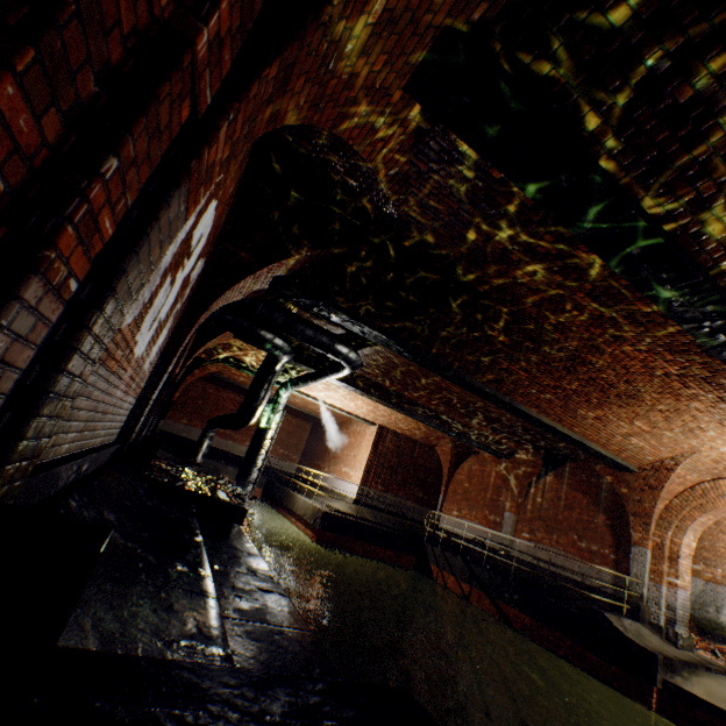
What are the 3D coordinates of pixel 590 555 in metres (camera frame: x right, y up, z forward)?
(7.72, -6.54, 12.51)

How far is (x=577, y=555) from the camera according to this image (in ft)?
42.2

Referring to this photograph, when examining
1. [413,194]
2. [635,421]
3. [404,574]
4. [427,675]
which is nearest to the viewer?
[413,194]

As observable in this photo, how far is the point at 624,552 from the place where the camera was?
11732 millimetres

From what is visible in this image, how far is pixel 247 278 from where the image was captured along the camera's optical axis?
21.2ft

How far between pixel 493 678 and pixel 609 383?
393 inches

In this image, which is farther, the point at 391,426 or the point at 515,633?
the point at 391,426

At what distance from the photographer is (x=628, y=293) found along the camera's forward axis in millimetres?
4710

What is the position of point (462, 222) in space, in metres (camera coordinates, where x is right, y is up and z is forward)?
(1.28, 1.79, 4.78)

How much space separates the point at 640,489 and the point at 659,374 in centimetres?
700

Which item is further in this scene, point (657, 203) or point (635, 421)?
point (635, 421)

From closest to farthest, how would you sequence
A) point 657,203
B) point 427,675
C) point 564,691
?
1. point 657,203
2. point 564,691
3. point 427,675

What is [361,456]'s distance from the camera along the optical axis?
18809 mm

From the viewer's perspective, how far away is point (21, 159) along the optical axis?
1.08m

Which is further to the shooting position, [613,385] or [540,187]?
[613,385]

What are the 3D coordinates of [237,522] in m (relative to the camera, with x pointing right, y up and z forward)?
(-2.14, -2.75, 6.39)

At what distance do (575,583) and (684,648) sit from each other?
2.97 metres

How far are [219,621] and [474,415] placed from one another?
38.3 ft

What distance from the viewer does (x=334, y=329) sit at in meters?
9.79

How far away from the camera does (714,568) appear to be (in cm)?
1349

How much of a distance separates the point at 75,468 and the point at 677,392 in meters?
9.23

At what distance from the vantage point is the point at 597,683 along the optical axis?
9103 mm

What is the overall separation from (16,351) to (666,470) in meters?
14.0
